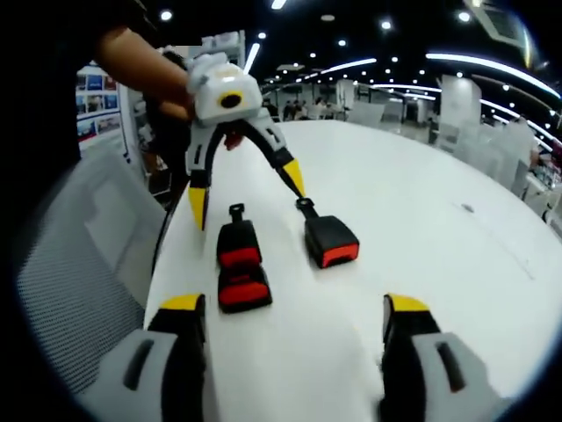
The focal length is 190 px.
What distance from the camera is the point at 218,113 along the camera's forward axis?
0.168 meters

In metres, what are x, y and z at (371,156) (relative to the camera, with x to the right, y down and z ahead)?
(0.277, -0.196, 0.550)

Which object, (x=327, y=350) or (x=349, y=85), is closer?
(x=327, y=350)

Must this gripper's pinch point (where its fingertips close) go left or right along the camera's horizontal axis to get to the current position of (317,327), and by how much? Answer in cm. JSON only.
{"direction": "right", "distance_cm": 2.3}

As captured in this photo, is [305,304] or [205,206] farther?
[205,206]

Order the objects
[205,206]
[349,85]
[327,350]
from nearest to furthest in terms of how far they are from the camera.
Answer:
1. [327,350]
2. [205,206]
3. [349,85]

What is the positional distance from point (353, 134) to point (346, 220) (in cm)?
81.6

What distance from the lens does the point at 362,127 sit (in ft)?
3.994

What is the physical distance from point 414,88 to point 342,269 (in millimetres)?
6260

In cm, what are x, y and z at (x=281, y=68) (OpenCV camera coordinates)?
(-18.8, -472.3, 454.5)

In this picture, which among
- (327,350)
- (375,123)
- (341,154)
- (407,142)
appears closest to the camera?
(327,350)

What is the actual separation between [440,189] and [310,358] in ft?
1.575

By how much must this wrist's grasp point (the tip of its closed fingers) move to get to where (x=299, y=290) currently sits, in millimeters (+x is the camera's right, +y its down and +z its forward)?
(8, 15, 55)

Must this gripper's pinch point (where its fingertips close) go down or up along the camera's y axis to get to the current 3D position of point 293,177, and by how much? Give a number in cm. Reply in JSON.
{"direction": "up", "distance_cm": 10.9}

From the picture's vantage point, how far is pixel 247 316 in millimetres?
157

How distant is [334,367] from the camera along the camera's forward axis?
11.0cm

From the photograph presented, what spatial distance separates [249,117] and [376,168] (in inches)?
15.43

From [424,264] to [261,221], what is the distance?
0.244 meters

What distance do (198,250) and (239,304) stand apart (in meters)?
0.120

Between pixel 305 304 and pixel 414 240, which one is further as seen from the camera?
pixel 414 240

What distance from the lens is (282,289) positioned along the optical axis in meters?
0.182

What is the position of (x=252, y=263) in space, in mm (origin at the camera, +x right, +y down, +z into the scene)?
(-37, 50, 191)

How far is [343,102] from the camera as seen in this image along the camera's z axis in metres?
4.929

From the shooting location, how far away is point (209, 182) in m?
0.207

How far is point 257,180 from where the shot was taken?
0.418 m

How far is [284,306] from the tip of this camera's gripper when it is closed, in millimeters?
48

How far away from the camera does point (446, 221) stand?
0.823 feet
